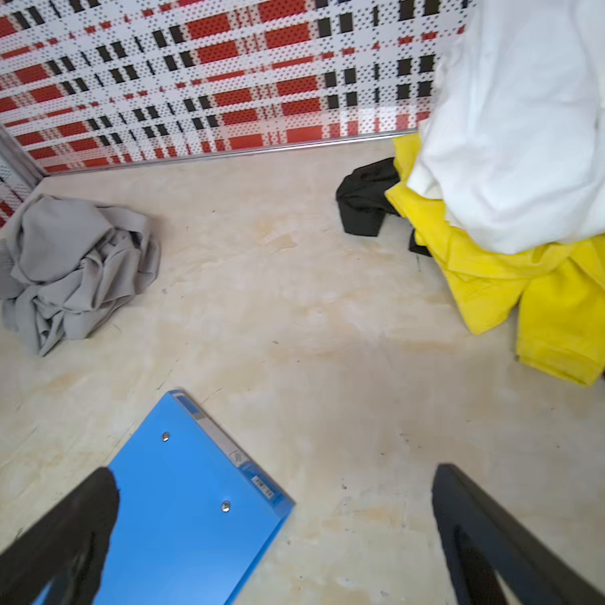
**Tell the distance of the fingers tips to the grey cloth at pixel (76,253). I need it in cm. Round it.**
Around 42 cm, I'd say.

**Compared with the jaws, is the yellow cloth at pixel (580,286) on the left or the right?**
That's right.

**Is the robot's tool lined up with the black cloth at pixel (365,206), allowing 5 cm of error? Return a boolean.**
False

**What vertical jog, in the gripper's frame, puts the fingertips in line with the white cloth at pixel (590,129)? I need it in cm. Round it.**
The up/down offset of the white cloth at pixel (590,129) from the tool axis, in the end effector's frame, is 8 cm up.

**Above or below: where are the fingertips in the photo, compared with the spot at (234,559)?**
The fingertips appear above the spot at (234,559) in the photo.

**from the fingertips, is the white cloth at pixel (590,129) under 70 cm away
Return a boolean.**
True

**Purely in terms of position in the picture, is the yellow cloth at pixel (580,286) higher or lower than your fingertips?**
The yellow cloth at pixel (580,286) is higher in the picture.

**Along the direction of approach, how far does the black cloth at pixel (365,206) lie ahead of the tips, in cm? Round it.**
Looks like 35 cm.

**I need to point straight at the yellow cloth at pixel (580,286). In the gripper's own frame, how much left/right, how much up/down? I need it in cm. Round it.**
It's 25 cm to the right and 3 cm down.

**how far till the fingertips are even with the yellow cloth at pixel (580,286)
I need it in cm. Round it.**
It's 19 cm.

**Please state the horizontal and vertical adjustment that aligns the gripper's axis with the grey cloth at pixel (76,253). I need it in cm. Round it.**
The alignment correction needed for the grey cloth at pixel (76,253) in the gripper's frame is 25 cm to the left and 6 cm down.

